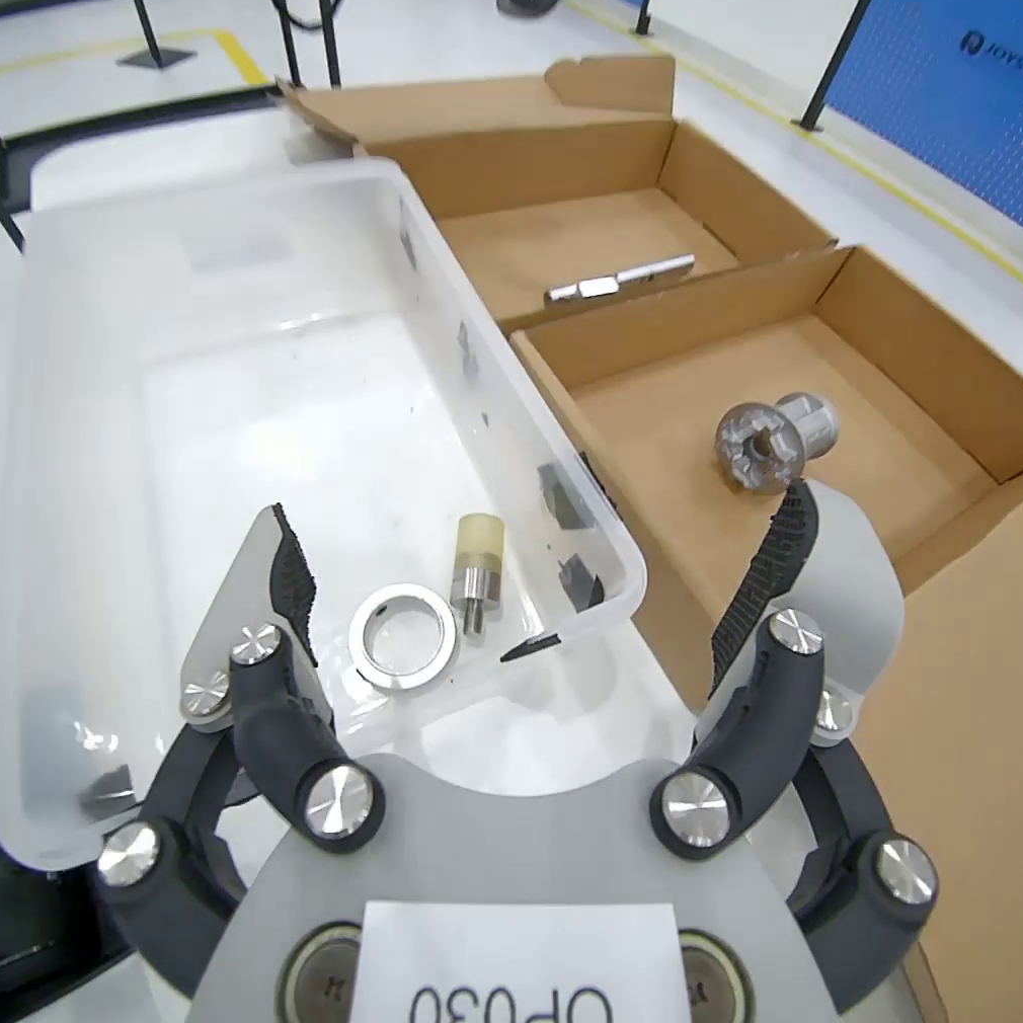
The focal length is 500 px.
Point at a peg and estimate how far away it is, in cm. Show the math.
Pixel: (476, 562)
Opposite edges: (473, 637), (480, 513)
Apparent span = sqrt((480 - 473)^2 + (637 - 513)^2) = 124 px
True span: about 6.2 cm
Distance from the camera = focal length * true span / apparent span = 500 * 6.2 / 124 = 25.0 cm
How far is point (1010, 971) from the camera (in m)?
0.180
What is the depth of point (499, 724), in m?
0.225
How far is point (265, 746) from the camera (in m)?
0.068
